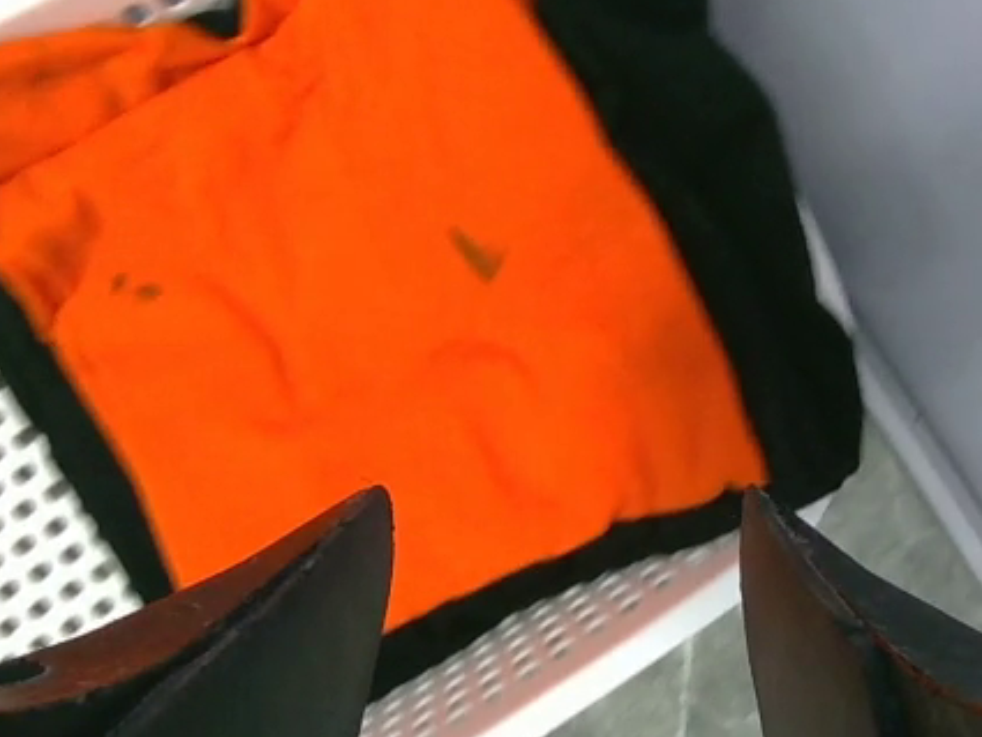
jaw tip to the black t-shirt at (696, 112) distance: 12.6 centimeters
